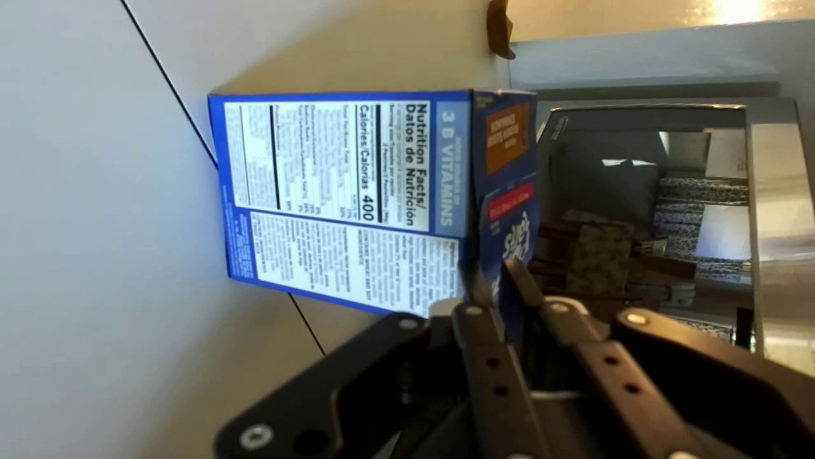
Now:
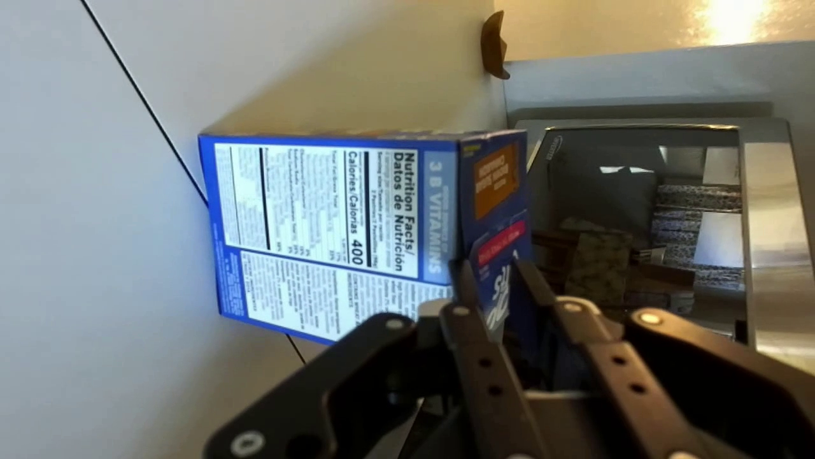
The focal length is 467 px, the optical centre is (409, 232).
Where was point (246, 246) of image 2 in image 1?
[255, 206]
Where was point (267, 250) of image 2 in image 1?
[277, 209]
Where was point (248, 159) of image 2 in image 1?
[258, 118]
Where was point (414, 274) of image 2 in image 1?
[425, 228]
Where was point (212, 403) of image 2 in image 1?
[221, 366]
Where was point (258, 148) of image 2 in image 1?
[269, 105]
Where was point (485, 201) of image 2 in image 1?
[496, 157]
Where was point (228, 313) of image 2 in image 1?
[238, 276]
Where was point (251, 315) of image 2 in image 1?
[260, 277]
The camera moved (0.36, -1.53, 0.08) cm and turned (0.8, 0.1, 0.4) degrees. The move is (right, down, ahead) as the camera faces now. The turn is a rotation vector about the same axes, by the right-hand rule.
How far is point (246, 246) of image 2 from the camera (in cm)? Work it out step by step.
Match in image 1: (255, 206)
Lens distortion: small
Without the rotation = (255, 206) rotated by (-0.8, -0.1, -0.4) degrees = (254, 214)
Shift in y = 214 − 246 = -32 px
Pixels from centre = 214 − 232 = -18 px
Depth = (focal length × move down − pixels from centre × move ahead) / shift = (467 × (-1.53) − (-18) × 0.08) / (-32) = (-714.51 − (-1.44)) / (-32) = -713.07 / (-32) = 22.3 cm
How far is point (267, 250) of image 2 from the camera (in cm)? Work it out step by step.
Match in image 1: (277, 209)
Lens distortion: small
Without the rotation = (277, 209) rotated by (-0.8, -0.1, -0.4) degrees = (276, 216)
Shift in y = 216 − 250 = -34 px
Pixels from centre = 216 − 232 = -16 px
Depth = (focal length × move down − pixels from centre × move ahead) / shift = (467 × (-1.53) − (-16) × 0.08) / (-34) = (-714.51 − (-1.28)) / (-34) = -713.23 / (-34) = 21.0 cm
